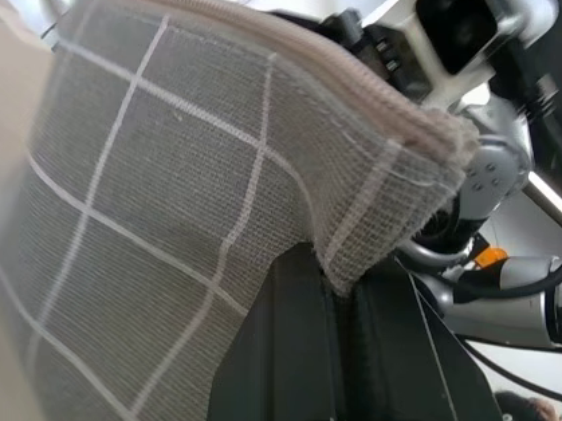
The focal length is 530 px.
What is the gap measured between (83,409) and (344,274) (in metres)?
0.094

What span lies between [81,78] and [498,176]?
0.808 feet

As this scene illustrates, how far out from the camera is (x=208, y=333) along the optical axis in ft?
0.359

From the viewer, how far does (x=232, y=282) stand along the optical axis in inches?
4.27

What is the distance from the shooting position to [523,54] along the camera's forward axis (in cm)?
20.8

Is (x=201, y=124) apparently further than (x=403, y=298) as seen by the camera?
Yes

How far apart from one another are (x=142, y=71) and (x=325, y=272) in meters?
0.085

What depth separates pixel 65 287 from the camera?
0.466 ft

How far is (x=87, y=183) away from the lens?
0.146 metres

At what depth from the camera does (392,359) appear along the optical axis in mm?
64

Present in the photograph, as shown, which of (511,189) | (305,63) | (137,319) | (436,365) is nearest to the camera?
(436,365)

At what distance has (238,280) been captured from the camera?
0.354 feet

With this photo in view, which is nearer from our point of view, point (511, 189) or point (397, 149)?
point (397, 149)

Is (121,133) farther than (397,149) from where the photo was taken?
Yes

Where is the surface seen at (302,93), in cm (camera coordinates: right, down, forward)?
(0.4, -2.1, 9.4)

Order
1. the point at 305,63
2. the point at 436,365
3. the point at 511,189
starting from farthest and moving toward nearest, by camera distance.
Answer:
the point at 511,189
the point at 305,63
the point at 436,365

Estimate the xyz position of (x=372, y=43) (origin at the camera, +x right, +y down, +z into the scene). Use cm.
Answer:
(4.1, -7.6, 24.0)

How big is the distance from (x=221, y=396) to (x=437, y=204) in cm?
3.9

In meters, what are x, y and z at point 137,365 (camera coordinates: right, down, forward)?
(-0.032, 0.035, 0.119)

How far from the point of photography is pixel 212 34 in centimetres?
11.8

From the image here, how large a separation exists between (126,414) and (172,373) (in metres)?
0.018

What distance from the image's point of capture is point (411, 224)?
2.97 inches

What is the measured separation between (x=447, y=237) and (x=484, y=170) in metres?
0.056
